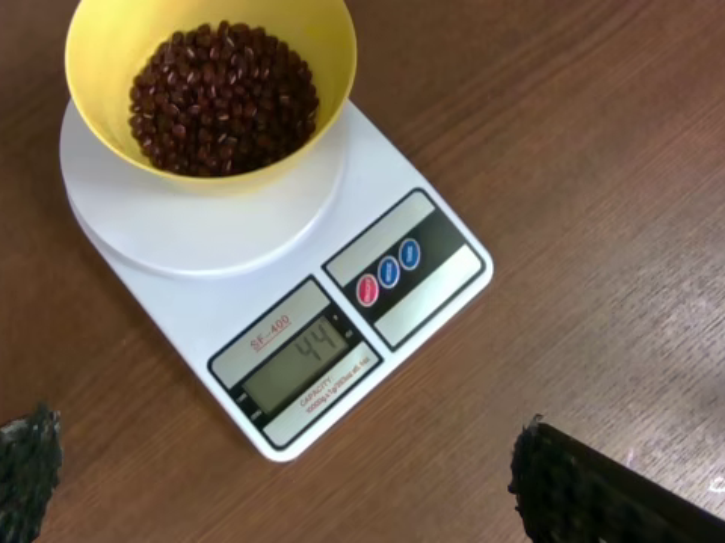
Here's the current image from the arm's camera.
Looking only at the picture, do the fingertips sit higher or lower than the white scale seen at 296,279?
Lower
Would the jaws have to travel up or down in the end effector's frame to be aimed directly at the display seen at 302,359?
down
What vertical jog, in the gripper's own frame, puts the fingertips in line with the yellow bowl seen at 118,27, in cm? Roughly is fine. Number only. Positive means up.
+7
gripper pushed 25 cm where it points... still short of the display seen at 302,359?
No
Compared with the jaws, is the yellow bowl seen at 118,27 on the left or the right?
left
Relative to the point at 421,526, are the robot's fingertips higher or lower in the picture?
Higher
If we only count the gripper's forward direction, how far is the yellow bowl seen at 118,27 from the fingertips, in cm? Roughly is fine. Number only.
17
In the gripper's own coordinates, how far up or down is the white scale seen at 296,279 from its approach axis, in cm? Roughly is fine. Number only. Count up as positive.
-4
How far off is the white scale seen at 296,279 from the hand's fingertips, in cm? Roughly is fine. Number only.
15
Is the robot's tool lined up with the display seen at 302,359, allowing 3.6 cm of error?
No
